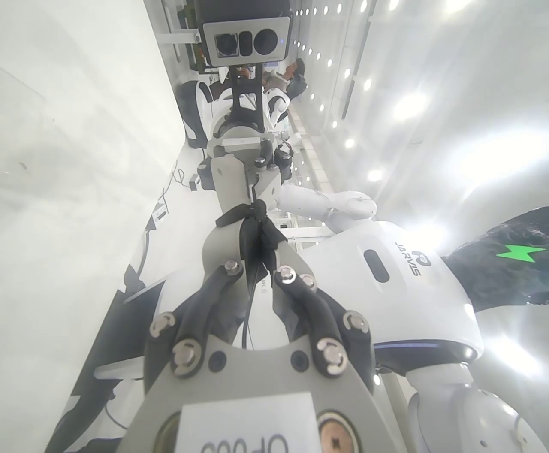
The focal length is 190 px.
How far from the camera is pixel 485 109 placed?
2421 millimetres

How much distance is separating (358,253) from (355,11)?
6.40 metres

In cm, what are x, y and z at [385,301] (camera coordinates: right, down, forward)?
(21.1, 13.2, 33.1)

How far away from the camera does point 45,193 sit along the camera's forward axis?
9.17 inches

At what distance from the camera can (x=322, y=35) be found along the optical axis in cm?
526.7

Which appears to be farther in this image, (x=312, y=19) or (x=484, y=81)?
(x=312, y=19)

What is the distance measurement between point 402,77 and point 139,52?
4.72 meters

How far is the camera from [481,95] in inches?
96.64

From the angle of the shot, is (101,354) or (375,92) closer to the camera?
(101,354)

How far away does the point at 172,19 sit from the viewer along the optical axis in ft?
6.35

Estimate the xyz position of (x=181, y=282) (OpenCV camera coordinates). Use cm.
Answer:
(-18.9, 13.2, 43.6)

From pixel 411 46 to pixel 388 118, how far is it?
108.5 cm

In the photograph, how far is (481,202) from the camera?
2449 millimetres

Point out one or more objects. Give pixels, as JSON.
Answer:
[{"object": "thin black strap", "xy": [245, 334]}]

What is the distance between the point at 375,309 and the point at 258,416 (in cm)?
35.9

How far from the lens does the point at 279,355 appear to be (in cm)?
6.0

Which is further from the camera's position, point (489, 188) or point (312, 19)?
point (312, 19)

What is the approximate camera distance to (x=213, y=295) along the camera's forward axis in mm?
74
